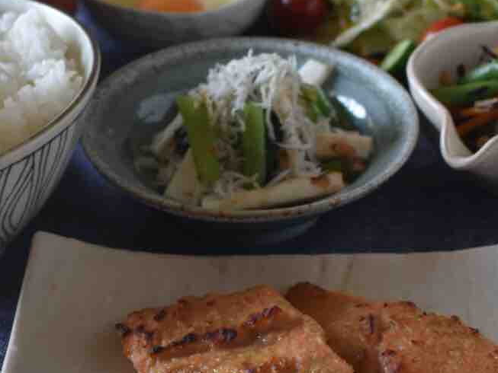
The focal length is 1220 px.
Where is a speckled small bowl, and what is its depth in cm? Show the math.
Pixel: (187, 68)
Edges: (86, 123), (417, 130)
Size in the image = √((417 - 86)² + (130 - 123)²) = 331 px
Physical size ≈ 15.6 cm
Depth = focal length × physical size / size in the image = 1220 × 15.6 / 331 = 57.5 cm
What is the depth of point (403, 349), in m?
0.45
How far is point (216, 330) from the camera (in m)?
0.46
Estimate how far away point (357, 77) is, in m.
0.59
